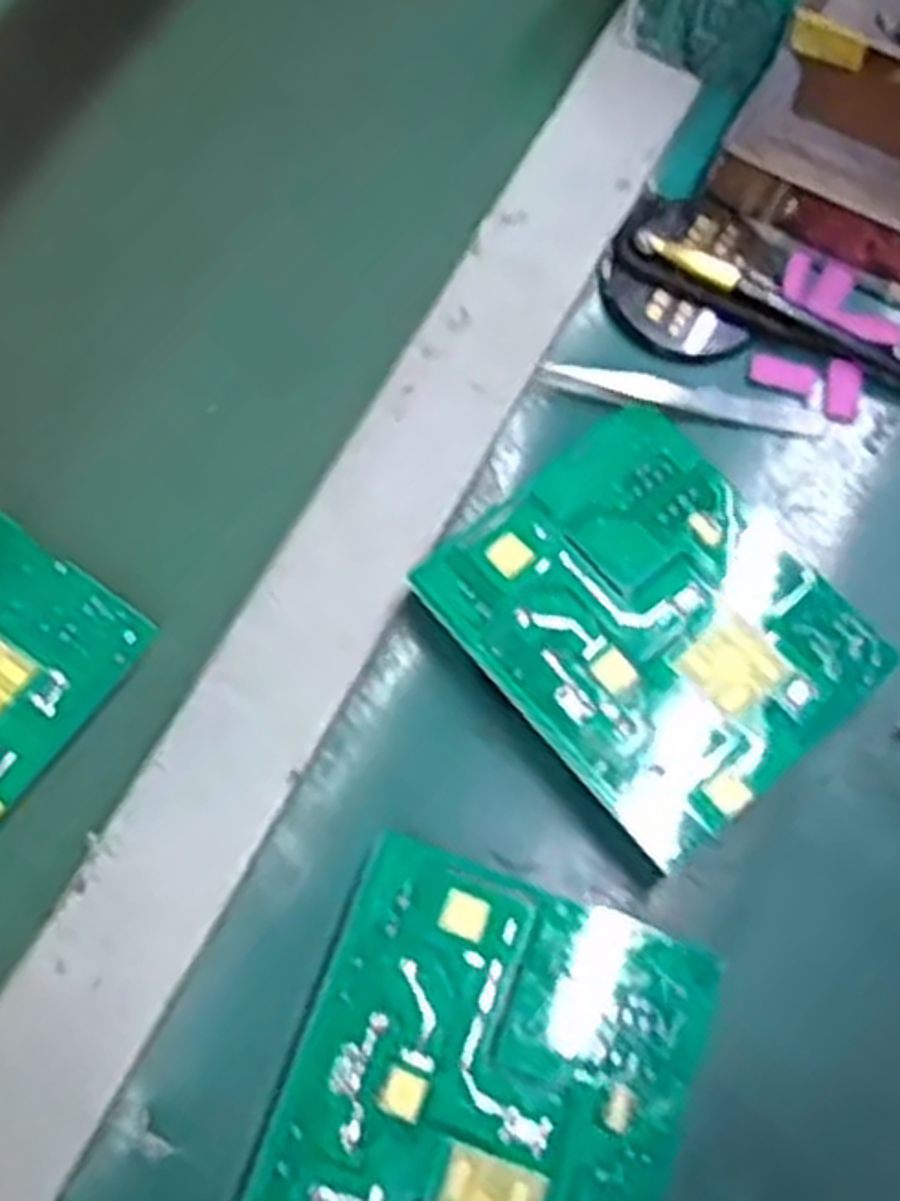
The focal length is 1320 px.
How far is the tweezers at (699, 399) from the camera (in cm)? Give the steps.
Edge pixels: (537, 371), (826, 426)
True size across the view ≈ 11.2 cm
Apparent size = √((826 − 537)² + (426 − 371)²) = 294 px
Distance from the camera = focal length × true size / apparent size = 1320 × 11.2 / 294 = 50.3 cm
